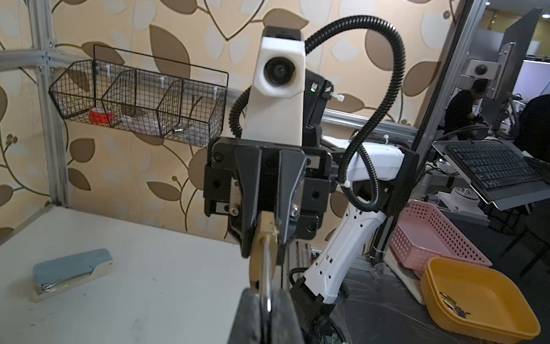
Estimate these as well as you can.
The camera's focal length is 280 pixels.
Q: How far is the stapler located at <71, 272> from where the picture was taken (centimetres)? Format: JSON
A: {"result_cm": 60.0}
Q: Which is nearer to us in this shot, pixel <298, 87> or pixel <112, 43>? Format: JSON
A: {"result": "pixel <298, 87>"}
Q: Need to know the nearer one: pixel <457, 213> or pixel <446, 39>. Format: JSON
A: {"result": "pixel <446, 39>"}
Q: What's the straight distance from the stapler located at <71, 272> over to pixel <138, 252> (centimetres)? Format: JSON
A: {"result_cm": 16.0}
Q: Q: distance between pixel <457, 213> and pixel <244, 74> (centimetres)? Format: JSON
A: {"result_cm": 109.9}
Q: What's the difference between how far pixel <452, 255> is and how far pixel <244, 74> is from the camera (centimetres)? Format: JSON
A: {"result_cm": 27.8}
Q: How far does the camera sit from pixel <138, 252> (centimetres)? Format: JSON
A: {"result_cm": 74.1}
Q: In the actual world, pixel <446, 39> is how far from pixel <112, 43> (centimetres)? Format: JSON
A: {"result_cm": 83.9}
